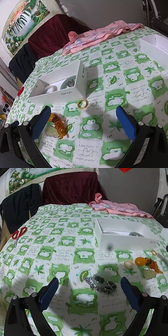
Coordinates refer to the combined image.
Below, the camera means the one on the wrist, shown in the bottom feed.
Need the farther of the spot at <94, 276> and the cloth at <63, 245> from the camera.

cloth at <63, 245>

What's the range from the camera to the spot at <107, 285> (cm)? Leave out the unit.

12.1

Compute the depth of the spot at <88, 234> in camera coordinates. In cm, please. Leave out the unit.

22.8

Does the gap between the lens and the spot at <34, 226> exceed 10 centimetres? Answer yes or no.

yes

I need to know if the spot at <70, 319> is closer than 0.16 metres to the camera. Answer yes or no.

yes

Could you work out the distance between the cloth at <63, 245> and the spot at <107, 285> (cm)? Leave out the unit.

13.6

